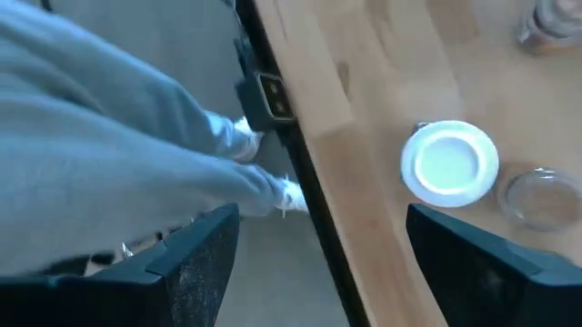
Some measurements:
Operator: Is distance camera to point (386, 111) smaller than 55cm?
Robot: yes
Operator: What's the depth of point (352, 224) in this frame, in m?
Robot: 0.286m
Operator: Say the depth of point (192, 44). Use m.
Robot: 1.001m
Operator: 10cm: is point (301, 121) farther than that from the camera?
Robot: yes
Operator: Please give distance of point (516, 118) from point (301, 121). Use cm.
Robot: 18.0cm
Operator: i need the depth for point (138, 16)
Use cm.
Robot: 108.7cm
